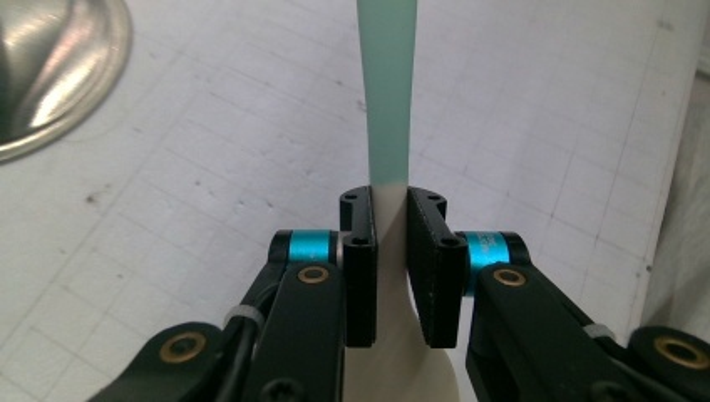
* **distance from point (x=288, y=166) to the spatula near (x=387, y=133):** 104 millimeters
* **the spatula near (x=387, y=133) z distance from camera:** 93 millimeters
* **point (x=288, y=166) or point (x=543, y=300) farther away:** point (x=288, y=166)
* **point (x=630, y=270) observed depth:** 173 millimeters
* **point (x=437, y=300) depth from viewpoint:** 80 millimeters
